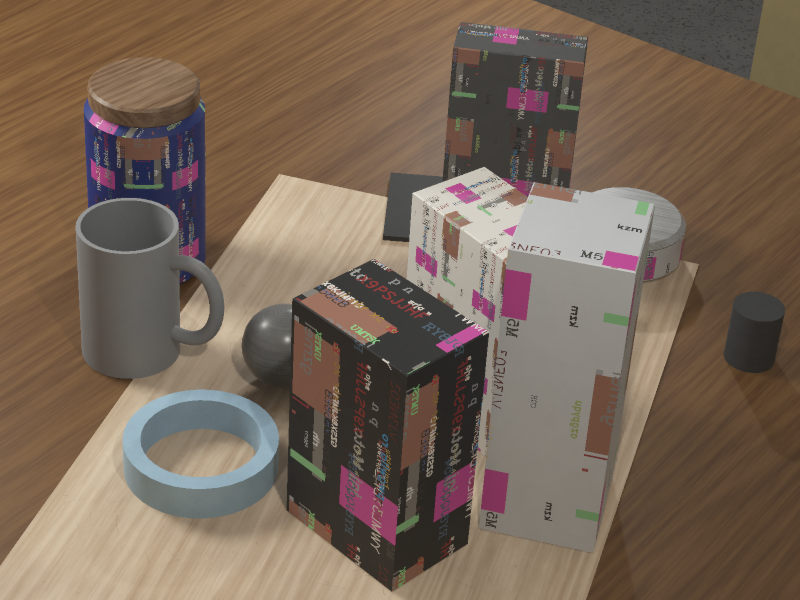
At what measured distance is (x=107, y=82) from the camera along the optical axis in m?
1.33

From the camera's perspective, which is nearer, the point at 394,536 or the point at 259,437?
the point at 394,536

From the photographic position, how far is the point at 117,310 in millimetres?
1268

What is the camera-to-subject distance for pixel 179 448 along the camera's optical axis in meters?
1.24

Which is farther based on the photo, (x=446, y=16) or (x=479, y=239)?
(x=446, y=16)

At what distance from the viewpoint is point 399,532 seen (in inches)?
44.16

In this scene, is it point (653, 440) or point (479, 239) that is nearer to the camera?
point (479, 239)

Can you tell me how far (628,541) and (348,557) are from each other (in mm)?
175

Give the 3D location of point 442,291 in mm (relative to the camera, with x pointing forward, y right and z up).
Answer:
(1231, 27, 5)

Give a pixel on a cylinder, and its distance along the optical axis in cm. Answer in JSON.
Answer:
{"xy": [754, 332], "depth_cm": 132.7}

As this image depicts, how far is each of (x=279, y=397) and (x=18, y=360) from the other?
7.14 inches

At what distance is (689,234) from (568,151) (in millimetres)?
188

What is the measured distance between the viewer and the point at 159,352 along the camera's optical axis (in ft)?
4.26

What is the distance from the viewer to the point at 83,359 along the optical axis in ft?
4.32

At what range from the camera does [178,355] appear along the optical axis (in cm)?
132.3

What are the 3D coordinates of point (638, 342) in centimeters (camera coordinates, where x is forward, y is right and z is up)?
(136.6, 16.9, -3.0)

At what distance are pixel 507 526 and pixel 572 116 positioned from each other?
0.30m

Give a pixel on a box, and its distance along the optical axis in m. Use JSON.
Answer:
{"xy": [384, 421], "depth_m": 1.085}

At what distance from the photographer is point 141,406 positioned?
1.28 m
